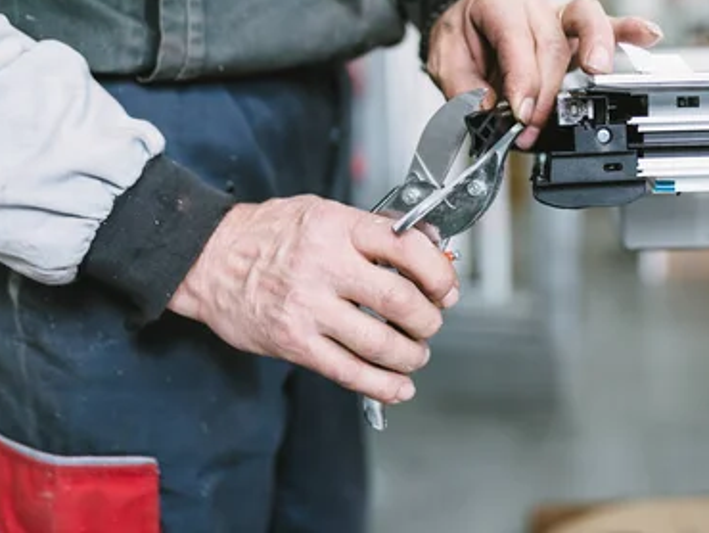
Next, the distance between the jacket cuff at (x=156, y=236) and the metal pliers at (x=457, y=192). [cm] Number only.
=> 20.0
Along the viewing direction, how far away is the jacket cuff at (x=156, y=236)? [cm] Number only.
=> 98.0
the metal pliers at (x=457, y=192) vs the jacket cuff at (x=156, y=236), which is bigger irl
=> metal pliers
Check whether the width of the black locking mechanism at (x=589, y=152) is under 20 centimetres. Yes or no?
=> Yes
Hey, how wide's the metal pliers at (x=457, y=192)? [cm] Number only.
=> 5.5
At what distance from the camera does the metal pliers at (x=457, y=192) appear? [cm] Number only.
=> 95.0
